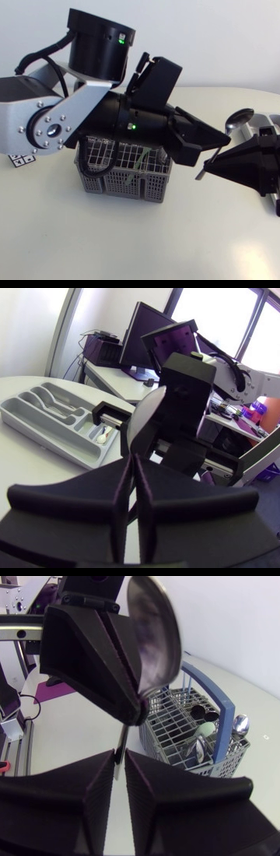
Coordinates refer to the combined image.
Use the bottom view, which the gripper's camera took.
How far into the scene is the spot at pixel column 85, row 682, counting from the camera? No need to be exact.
95 mm

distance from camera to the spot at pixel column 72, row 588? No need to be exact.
106 mm

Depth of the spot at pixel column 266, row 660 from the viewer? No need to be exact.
572 mm

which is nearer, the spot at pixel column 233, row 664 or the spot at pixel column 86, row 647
the spot at pixel column 86, row 647

